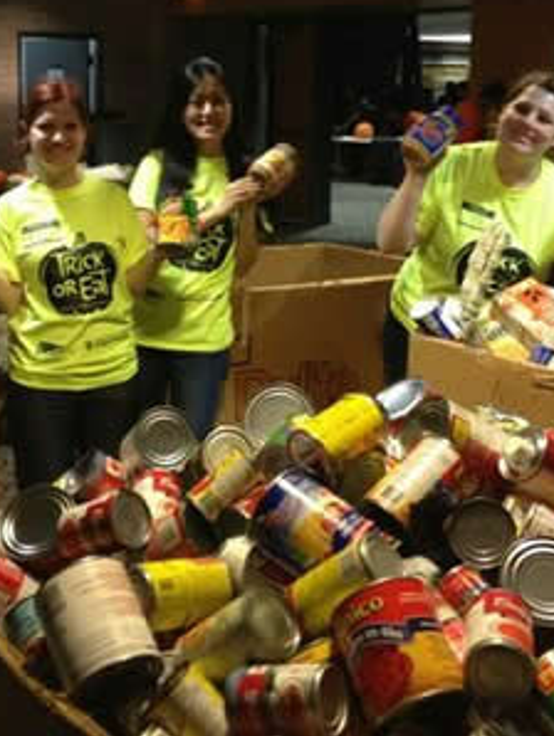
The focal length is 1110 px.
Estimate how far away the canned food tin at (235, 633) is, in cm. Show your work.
Endpoints: (177, 661), (275, 591)
Actual size: about 11.5 cm
Size in the image = sqrt((275 - 177)^2 + (661 - 591)^2) = 120 px
Distance from the camera = focal length * actual size / size in the image = 1110 * 11.5 / 120 = 106.4 cm
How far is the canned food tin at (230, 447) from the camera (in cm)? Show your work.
Endpoints: (202, 466), (250, 438)
Actual size: about 6.9 cm
Size in the image = sqrt((250 - 202)^2 + (466 - 438)^2) = 56 px
Distance from the camera = focal length * actual size / size in the image = 1110 * 6.9 / 56 = 136.8 cm
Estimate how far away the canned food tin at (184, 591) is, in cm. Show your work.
Endpoints: (136, 583), (234, 583)
Actual size: about 9.8 cm
Size in the image = 234 - 136 = 98 px
Distance from the camera = focal length * actual size / size in the image = 1110 * 9.8 / 98 = 111.0 cm
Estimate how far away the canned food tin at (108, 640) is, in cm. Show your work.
Endpoints: (76, 561), (124, 701)
Actual size: about 13.3 cm
Size in the image = sqrt((124 - 76)^2 + (701 - 561)^2) = 148 px
Distance from the camera = focal length * actual size / size in the image = 1110 * 13.3 / 148 = 99.8 cm
